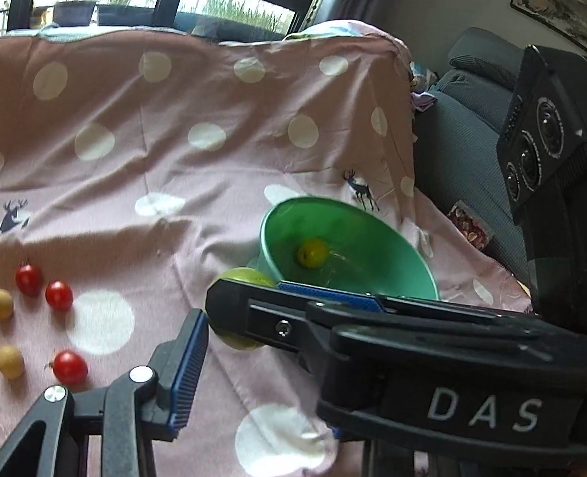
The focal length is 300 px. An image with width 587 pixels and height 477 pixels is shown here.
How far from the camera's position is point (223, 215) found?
388mm

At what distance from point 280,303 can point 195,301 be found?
188mm

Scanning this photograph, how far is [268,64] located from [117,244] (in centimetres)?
50.2

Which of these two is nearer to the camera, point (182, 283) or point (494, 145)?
point (182, 283)

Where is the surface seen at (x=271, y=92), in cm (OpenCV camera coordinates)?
(-3.9, -30.3, 57.0)

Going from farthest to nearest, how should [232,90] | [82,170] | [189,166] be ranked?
[232,90], [189,166], [82,170]

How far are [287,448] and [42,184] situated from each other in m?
0.422

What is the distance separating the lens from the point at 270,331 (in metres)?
0.085

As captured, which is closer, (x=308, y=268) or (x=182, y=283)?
(x=182, y=283)

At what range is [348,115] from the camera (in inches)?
23.48

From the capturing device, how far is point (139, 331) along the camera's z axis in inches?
9.05

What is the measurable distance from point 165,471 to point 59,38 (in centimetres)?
63.3

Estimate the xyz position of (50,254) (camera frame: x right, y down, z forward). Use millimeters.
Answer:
(-233, 15, 220)

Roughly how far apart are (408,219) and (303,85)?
1.199 feet

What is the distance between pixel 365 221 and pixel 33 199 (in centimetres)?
43.7

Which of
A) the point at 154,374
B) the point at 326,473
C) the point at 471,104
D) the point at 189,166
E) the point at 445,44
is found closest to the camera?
the point at 154,374

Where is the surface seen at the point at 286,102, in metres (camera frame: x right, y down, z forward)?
(-0.010, -0.281, 0.578)

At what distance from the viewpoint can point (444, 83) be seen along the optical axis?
34.34 inches

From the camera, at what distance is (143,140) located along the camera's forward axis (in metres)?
0.411

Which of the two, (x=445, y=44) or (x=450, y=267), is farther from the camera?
(x=445, y=44)

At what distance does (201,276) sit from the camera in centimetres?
26.9

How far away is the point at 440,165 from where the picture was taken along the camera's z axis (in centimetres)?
71.2

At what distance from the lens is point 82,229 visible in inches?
9.77
